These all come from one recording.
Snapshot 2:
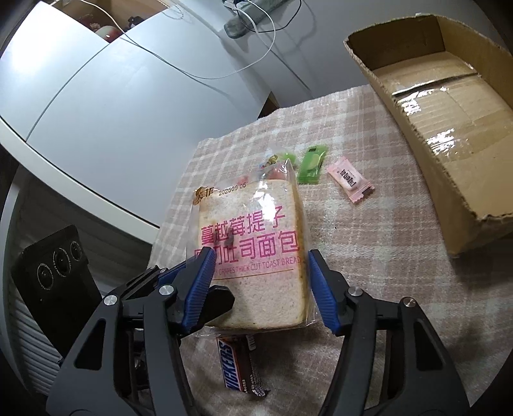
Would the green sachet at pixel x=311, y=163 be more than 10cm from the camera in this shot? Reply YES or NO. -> YES
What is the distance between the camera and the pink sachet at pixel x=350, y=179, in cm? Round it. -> approximately 15cm
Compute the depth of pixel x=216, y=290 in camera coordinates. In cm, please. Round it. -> approximately 10cm
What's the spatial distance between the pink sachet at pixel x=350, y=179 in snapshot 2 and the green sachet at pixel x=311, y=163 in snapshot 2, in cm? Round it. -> approximately 5cm
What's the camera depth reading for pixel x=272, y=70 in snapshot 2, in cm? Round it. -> approximately 58cm
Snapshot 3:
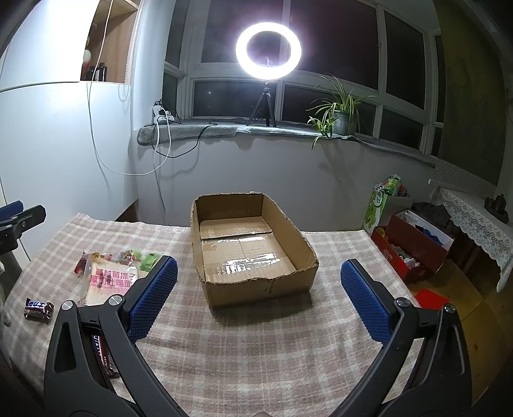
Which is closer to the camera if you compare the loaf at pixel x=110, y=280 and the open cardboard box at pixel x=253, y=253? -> the loaf
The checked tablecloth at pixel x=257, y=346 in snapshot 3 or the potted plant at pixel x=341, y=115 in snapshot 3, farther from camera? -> the potted plant
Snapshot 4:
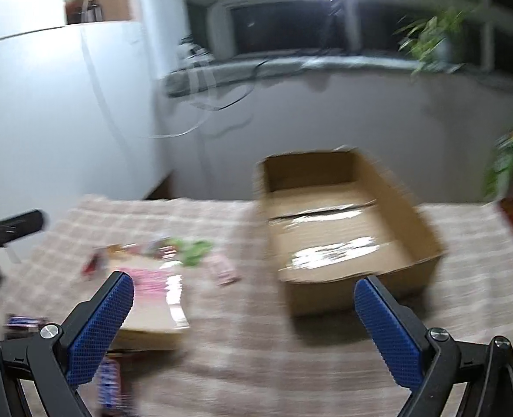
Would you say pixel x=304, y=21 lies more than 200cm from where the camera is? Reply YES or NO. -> NO
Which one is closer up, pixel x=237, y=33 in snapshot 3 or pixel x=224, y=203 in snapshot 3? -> pixel x=224, y=203 in snapshot 3
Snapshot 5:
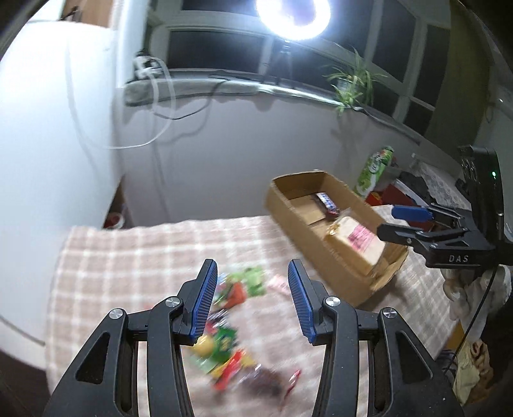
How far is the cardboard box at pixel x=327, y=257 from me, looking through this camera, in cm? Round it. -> approximately 25cm
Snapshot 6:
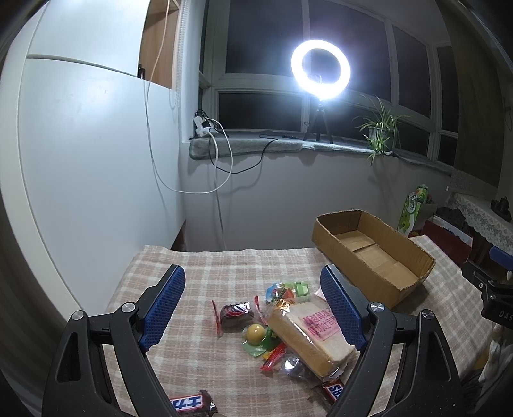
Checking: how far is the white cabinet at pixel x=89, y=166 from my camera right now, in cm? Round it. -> approximately 21cm
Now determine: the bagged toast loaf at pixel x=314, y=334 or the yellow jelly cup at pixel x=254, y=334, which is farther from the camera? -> the yellow jelly cup
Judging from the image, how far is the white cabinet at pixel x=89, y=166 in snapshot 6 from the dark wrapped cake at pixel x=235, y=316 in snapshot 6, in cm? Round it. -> approximately 30cm
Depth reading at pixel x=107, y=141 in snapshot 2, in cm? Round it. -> approximately 30cm
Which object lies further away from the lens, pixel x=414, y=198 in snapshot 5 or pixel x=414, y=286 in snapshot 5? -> pixel x=414, y=198 in snapshot 5
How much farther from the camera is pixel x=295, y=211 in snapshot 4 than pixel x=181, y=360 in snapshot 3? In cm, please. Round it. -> 21cm
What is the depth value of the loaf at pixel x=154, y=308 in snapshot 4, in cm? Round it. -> approximately 21cm
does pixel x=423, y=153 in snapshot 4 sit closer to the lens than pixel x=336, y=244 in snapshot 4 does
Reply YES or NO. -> NO
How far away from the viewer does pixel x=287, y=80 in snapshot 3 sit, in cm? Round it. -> approximately 121cm
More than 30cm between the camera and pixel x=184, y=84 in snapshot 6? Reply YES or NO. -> YES
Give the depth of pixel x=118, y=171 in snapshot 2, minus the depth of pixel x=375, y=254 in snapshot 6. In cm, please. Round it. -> -6cm
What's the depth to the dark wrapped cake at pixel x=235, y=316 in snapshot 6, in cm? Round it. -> approximately 23cm
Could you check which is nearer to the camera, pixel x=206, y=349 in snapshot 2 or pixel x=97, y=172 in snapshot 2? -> pixel x=206, y=349 in snapshot 2
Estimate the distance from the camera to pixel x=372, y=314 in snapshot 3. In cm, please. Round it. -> approximately 7cm
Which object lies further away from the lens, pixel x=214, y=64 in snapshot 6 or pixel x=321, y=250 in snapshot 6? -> pixel x=214, y=64 in snapshot 6
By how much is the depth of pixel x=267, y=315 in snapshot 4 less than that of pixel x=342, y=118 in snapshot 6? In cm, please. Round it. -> 106cm
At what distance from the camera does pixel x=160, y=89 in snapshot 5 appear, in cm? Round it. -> approximately 44cm
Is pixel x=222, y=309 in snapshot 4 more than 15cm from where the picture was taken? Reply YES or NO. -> YES
